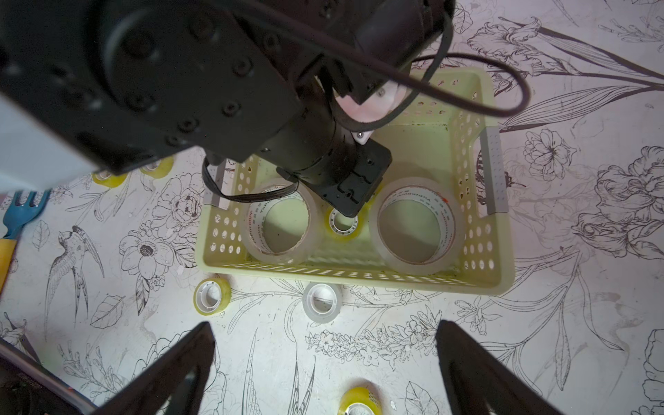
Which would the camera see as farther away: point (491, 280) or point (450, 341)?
Point (491, 280)
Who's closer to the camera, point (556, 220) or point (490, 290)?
Point (490, 290)
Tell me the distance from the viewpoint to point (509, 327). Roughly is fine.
About 0.25m
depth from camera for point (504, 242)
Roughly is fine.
About 0.20m
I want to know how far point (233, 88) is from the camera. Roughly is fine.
About 0.07m
